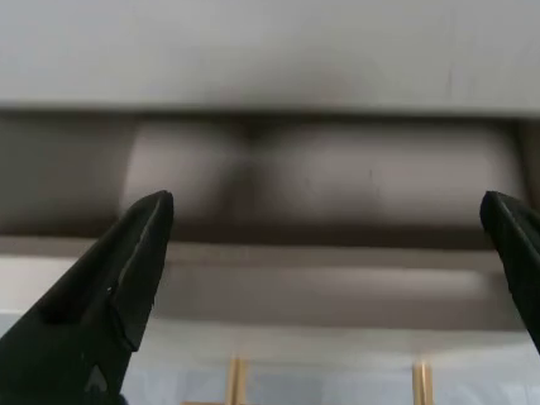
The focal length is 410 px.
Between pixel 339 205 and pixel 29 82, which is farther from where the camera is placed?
pixel 339 205

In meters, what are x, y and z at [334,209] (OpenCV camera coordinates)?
(0.052, 0.006, 0.327)

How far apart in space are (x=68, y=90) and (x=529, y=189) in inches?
12.42

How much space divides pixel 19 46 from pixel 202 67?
63 mm

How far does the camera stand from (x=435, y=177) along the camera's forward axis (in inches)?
12.84

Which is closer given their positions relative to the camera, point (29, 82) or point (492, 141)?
point (29, 82)

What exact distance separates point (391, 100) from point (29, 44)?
0.13 meters

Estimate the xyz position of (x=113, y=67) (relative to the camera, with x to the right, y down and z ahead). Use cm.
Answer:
(-5.6, -4.9, 15.4)

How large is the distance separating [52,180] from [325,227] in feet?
0.62

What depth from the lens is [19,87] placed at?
0.538ft

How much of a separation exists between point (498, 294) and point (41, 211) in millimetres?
222

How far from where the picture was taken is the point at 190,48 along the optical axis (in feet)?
0.47

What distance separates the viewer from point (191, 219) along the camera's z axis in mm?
331

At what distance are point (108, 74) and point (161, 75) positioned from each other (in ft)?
0.06

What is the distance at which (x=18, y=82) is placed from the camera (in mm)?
161

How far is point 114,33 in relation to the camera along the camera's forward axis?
0.467 ft

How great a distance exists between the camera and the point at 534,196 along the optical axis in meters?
0.30

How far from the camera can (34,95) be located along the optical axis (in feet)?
0.55

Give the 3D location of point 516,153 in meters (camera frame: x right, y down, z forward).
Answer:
(0.202, -0.040, 0.323)

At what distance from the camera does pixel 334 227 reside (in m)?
0.32
